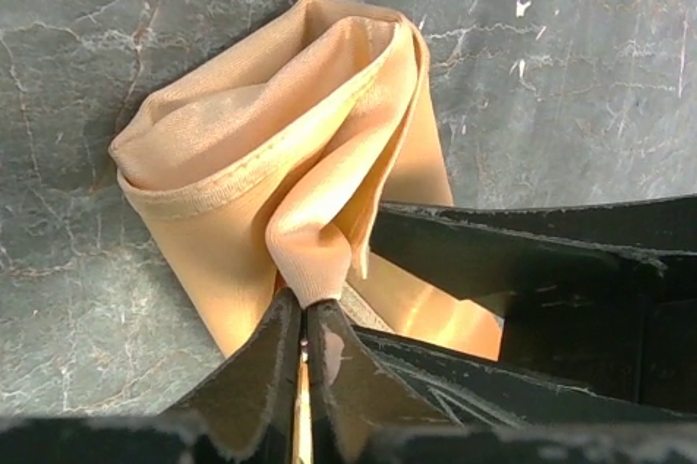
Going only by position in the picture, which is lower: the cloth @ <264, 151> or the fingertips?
The fingertips
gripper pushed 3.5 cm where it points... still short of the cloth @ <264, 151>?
No
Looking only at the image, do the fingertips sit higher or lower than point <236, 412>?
Higher
